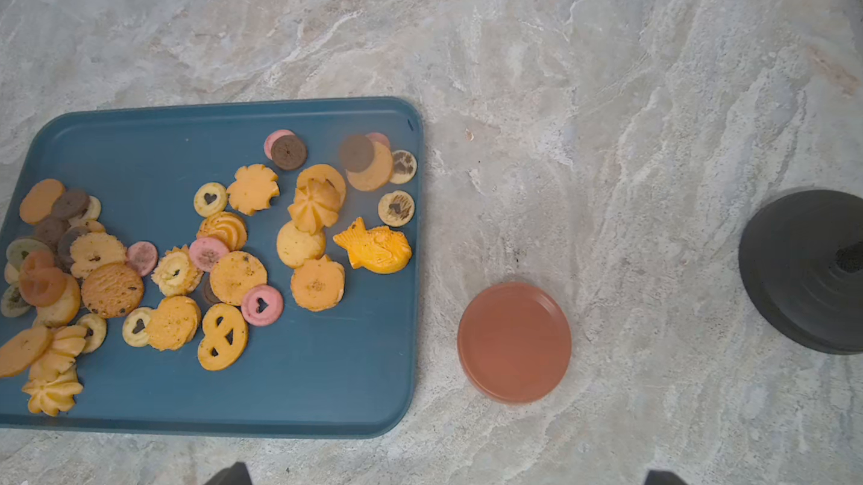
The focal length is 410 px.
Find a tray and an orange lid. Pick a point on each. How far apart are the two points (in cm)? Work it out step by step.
Tray: at (319, 379), depth ≈ 31.5 cm
Orange lid: at (512, 329), depth ≈ 29.9 cm
Offset in the image plane ≈ 15.2 cm
Depth offset = 31.5 - 29.9 = 1.6 cm
Distance = √(offset in the image plane² + depth offset²) = √(15.2² + 1.6²) = 15.3 cm
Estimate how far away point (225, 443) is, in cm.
31.3
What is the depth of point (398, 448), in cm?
29.9
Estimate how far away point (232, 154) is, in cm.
38.1
